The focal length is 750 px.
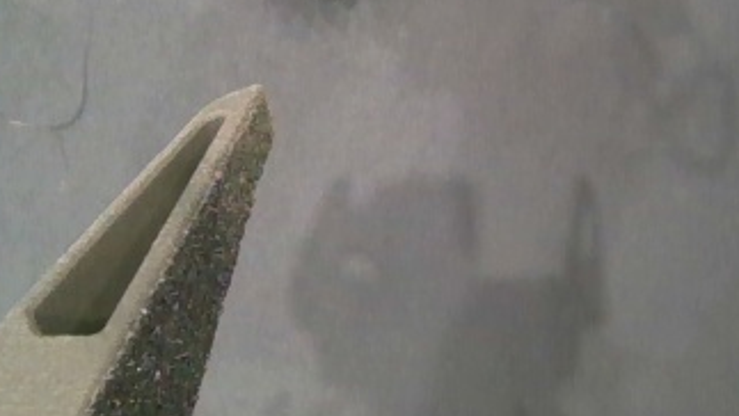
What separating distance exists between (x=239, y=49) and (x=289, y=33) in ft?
0.072

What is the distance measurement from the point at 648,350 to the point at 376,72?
0.561ft

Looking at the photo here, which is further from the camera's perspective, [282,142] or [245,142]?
[282,142]

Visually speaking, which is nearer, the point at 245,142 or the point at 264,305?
the point at 245,142

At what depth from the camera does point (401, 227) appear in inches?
12.66

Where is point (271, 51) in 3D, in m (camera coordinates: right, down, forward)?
(-0.040, -0.067, 0.319)

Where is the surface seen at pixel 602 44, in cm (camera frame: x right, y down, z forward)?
(10.3, -7.2, 31.3)

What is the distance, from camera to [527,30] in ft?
1.030

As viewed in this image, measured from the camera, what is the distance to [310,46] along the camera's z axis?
1.045 ft

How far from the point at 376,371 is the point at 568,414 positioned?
0.086 m

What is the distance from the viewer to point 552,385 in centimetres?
32.2

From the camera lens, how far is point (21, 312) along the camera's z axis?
8.7 centimetres

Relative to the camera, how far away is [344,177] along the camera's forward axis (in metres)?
0.321

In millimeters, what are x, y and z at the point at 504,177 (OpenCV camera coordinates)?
(59, -13, 318)

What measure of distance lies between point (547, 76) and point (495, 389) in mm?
138

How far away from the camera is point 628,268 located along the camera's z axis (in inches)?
12.52

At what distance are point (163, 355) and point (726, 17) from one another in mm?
303

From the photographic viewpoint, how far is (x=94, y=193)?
32.6 cm

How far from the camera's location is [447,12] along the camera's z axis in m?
0.315

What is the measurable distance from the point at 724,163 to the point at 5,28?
0.310 m
